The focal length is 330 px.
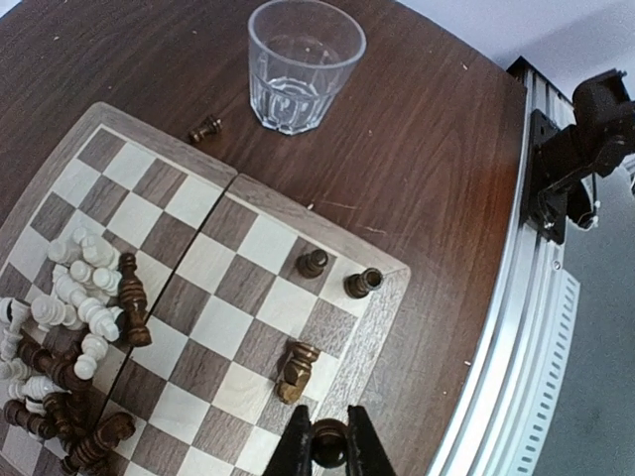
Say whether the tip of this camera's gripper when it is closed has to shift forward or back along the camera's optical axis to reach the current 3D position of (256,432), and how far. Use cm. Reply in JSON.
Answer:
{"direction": "forward", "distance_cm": 8.7}

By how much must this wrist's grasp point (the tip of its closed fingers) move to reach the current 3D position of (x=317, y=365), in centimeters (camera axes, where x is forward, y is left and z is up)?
(10.8, 0.7, -2.1)

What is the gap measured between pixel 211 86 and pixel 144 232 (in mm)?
155

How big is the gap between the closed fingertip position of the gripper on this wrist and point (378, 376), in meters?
0.152

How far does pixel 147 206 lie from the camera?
20.1cm

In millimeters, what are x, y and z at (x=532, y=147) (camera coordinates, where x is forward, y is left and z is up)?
(350, -256, 125)

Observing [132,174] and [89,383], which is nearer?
[89,383]

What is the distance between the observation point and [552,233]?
0.314m

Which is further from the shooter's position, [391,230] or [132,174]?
[391,230]

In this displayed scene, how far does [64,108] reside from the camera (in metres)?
0.226

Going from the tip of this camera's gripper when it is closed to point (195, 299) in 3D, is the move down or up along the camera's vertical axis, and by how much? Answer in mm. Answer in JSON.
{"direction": "up", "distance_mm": 21}

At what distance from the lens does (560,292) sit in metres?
0.303

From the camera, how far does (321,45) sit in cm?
24.0

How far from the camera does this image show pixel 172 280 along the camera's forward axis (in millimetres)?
193

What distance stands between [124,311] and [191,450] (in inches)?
3.67

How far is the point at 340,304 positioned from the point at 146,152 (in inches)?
6.90

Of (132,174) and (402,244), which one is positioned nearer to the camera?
(132,174)

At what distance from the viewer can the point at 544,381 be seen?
267mm

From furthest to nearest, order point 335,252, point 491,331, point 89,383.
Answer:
1. point 491,331
2. point 335,252
3. point 89,383

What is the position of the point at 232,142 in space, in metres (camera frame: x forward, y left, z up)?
(0.258, 0.077, 0.086)

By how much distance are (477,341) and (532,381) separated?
8.2cm

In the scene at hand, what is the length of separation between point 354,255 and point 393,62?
24.7cm

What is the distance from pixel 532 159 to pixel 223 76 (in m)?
0.354

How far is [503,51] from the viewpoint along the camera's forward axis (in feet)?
1.391

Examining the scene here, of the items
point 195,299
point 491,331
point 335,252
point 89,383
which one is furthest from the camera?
point 491,331

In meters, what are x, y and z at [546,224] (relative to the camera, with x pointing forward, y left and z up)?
(0.312, -0.240, 0.025)

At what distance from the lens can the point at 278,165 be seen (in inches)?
10.33
